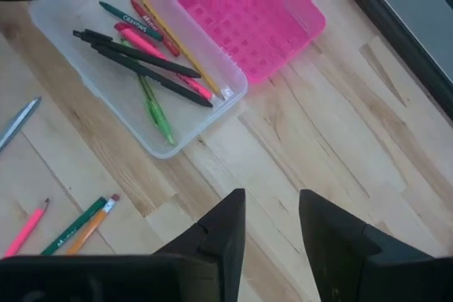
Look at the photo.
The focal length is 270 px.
Which direction should a lid resting on the yellow pencil @ (161, 23) be shifted in the image to cover the pink pencil @ (39, 213) instead, right or left? Left.
Seen from the camera, is the motion left or right when the hand shifts sideways from where the pink pencil @ (39, 213) is to where the yellow pencil @ (161, 23) is? Right.
If the gripper ignored the item closer to the image's bottom edge, which of the yellow pencil @ (161, 23) or the green pen @ (154, 109) would it pick? The yellow pencil.
If a printer prints this photo starting from its bottom edge, which of the green pen @ (154, 109) or the yellow pencil @ (161, 23) gets printed first? The green pen.
If this image were split down the middle into two tiles, which tile would hold the green pen @ (154, 109), left or right? Left.
Coming at the orange pencil @ (100, 216) from the side opposite the gripper: is that from the left or right in the image? Left.
